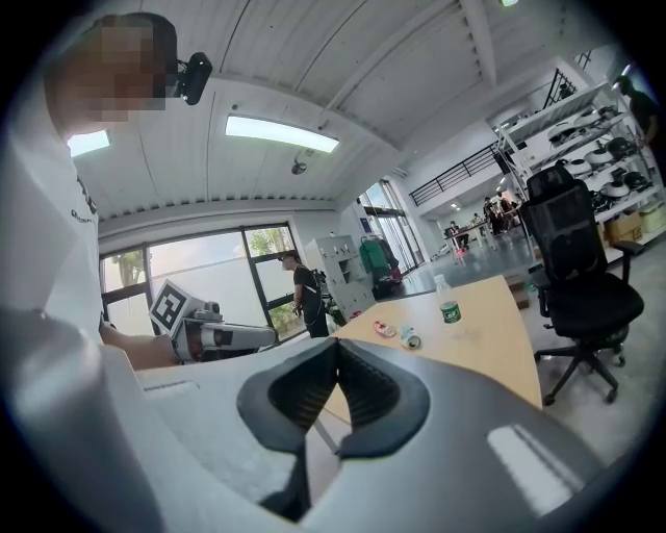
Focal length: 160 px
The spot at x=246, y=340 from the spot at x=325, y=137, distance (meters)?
~1.87 metres
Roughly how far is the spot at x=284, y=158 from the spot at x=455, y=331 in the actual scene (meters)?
~2.47 metres
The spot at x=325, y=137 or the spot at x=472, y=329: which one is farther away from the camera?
The spot at x=325, y=137
